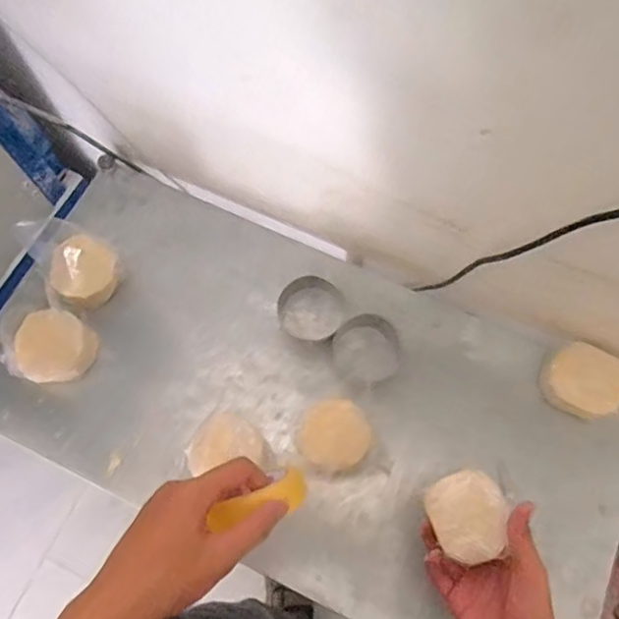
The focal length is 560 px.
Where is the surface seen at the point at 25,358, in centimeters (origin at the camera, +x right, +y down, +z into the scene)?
(-33.4, 5.7, 65.3)

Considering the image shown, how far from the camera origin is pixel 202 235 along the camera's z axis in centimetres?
77.8

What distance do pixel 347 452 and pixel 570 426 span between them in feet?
0.898

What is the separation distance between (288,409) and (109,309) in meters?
0.268

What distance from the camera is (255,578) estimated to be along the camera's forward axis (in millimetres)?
1221

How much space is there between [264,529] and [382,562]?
0.876 ft

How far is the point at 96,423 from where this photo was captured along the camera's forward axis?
2.203ft

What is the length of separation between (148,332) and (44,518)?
1.019 m

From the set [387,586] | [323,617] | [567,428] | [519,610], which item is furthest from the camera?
[323,617]

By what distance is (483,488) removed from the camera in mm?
528

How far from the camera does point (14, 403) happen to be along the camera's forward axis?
0.664 metres

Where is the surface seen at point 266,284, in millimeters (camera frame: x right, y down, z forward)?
(-58, -34, 751)

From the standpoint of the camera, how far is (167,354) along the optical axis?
712 mm

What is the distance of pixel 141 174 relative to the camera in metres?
0.797

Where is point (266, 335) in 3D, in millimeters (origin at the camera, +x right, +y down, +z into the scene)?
(-55, 34, 720)

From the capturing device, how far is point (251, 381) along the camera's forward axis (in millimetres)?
696

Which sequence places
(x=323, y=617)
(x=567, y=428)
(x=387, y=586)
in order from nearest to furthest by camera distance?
(x=387, y=586), (x=567, y=428), (x=323, y=617)

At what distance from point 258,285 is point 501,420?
35.2 cm

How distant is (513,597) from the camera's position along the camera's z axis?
0.489 meters

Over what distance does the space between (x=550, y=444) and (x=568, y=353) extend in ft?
0.372

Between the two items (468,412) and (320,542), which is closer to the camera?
(320,542)

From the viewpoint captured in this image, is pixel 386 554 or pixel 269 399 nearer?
pixel 386 554
